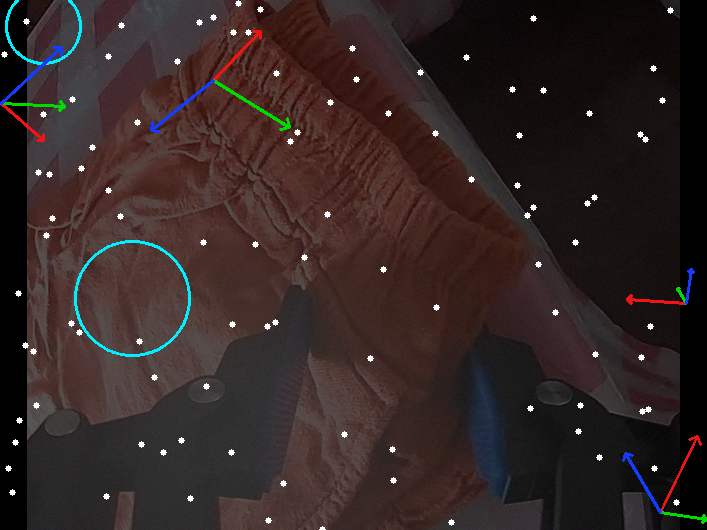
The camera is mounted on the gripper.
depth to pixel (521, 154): 73 centimeters.
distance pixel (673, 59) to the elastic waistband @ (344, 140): 76 centimeters.
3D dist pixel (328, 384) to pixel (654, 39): 81 centimeters.
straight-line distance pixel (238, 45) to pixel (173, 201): 6 centimeters.
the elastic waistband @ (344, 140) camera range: 12 centimeters.
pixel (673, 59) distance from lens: 60 centimeters.
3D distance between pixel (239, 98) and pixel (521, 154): 67 centimeters.
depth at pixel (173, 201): 17 centimeters.
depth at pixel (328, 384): 11 centimeters.
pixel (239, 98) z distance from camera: 15 centimeters.
